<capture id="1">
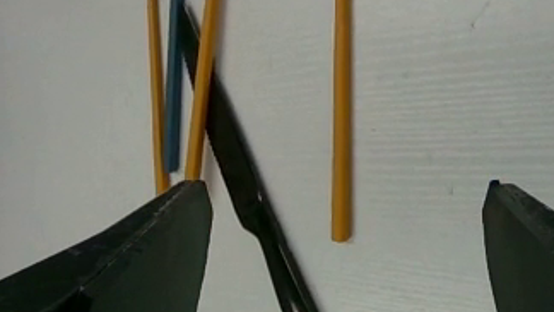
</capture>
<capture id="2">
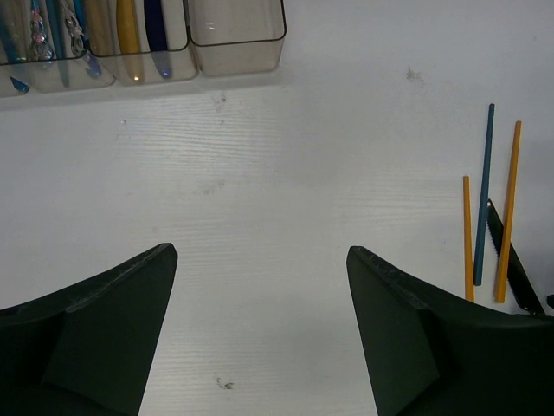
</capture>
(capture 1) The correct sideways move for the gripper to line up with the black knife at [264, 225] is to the left.
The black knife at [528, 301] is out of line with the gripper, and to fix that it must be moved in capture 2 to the left.
